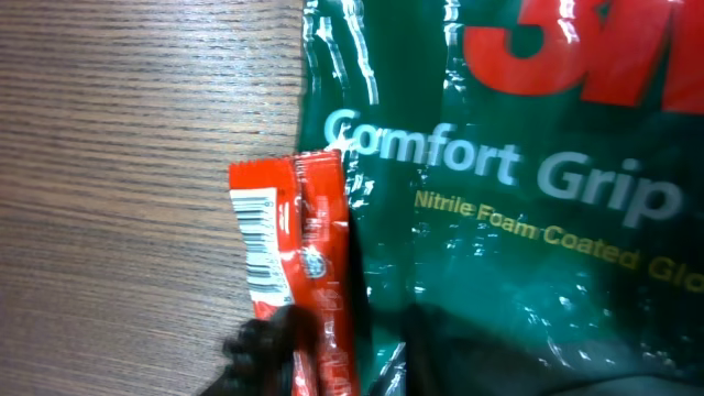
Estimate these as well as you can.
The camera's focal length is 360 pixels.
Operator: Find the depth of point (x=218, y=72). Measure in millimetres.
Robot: 100 millimeters
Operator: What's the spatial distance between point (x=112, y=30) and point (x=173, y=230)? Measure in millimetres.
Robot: 62 millimeters
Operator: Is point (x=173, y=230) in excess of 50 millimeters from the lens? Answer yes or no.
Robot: yes
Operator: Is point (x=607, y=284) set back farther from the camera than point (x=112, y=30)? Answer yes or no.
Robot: no
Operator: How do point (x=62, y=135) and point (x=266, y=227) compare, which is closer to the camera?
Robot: point (x=266, y=227)
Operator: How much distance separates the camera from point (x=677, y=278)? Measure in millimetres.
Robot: 70 millimeters
